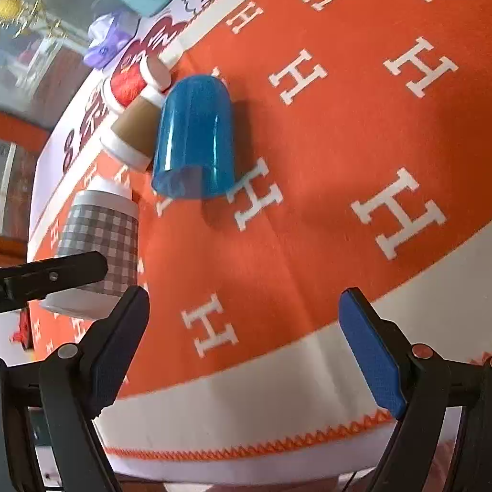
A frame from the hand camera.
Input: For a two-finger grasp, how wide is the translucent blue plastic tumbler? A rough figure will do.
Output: 7 cm
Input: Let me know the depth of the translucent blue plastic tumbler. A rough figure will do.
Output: 23 cm
